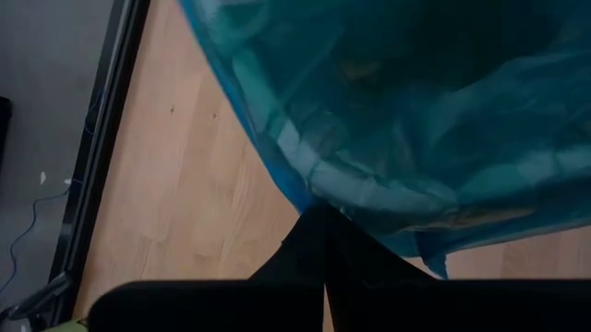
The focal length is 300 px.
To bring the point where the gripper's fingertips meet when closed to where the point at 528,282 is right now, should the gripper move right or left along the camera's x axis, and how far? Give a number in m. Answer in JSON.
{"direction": "right", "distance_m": 0.018}

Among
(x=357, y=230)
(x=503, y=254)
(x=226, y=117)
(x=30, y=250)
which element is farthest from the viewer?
(x=30, y=250)

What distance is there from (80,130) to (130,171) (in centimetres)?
133.2

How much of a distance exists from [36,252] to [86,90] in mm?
820

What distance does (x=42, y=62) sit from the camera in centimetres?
159.6

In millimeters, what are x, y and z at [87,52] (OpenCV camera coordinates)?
(-1080, -600, 1519)

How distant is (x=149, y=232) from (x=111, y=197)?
0.279ft

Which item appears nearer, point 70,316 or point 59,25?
point 70,316

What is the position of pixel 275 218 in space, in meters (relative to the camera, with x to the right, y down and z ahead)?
(-0.026, 0.059, 0.360)

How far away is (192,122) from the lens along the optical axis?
1.345ft

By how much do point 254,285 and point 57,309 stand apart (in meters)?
0.534

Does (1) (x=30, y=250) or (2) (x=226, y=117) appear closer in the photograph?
(2) (x=226, y=117)

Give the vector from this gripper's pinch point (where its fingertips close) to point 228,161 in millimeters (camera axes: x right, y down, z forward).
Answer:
(-99, -28, 277)

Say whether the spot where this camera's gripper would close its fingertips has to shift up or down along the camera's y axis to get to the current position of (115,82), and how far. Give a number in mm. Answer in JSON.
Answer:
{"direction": "up", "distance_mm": 146}

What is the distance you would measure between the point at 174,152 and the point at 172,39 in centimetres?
17.2

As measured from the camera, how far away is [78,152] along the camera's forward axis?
143.5 centimetres

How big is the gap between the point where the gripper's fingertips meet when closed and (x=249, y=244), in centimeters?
27.4

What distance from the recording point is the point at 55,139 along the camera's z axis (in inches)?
58.66

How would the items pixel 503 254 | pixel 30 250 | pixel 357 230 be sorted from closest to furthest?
pixel 357 230, pixel 503 254, pixel 30 250

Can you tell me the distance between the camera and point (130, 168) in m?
0.428

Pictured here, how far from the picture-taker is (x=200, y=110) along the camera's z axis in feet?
1.341

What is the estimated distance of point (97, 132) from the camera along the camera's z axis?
430mm

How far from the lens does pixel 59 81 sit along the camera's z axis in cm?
154.2

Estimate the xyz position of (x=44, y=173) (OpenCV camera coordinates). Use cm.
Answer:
(-126.5, 2.6, 147.9)

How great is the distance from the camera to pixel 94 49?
1507mm

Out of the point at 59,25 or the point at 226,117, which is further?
the point at 59,25

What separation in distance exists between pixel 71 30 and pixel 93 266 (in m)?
1.704
